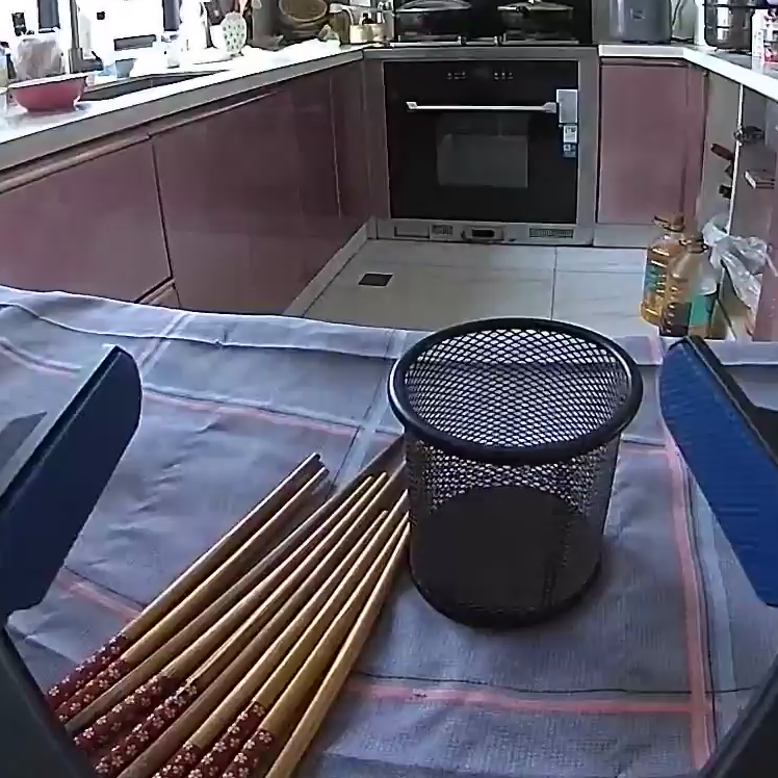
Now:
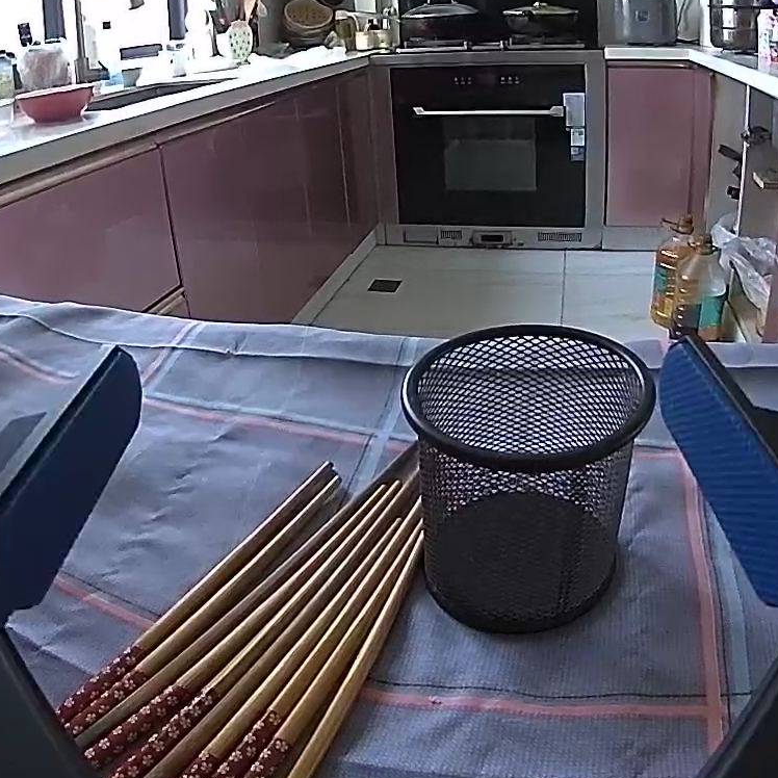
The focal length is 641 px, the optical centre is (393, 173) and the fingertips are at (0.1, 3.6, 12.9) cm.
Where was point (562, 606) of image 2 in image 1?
[546, 601]
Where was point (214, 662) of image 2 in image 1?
[199, 651]
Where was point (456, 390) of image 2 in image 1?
[443, 382]
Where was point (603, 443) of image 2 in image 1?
[589, 437]
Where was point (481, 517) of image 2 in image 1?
[466, 510]
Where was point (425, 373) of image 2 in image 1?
[413, 365]
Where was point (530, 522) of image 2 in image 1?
[516, 516]
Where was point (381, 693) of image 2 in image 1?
[365, 685]
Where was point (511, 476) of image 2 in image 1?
[497, 470]
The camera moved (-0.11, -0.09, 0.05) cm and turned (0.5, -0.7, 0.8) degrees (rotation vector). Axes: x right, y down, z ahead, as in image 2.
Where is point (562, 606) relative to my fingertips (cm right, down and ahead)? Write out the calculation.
Match in image 1: (546, 601)
Lens distortion: too large to triangulate
Estimated depth: about 19.7 cm
Right of the camera: about 6.4 cm
Down from the camera: about 16.5 cm
Offset = (right, down, depth) - fingertips = (6.4, 16.5, 19.7) - (0.1, 3.6, 12.9) = (6.3, 12.9, 6.8) cm
Between the fingers? no
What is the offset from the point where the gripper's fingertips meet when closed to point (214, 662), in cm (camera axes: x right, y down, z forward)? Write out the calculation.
Match in image 1: (199, 651)
Lens distortion: too large to triangulate
Estimated depth: about 18.3 cm
Right of the camera: about -6.8 cm
Down from the camera: about 18.5 cm
Offset = (right, down, depth) - fingertips = (-6.8, 18.5, 18.3) - (0.1, 3.6, 12.9) = (-6.9, 14.9, 5.4) cm
Between the fingers? no
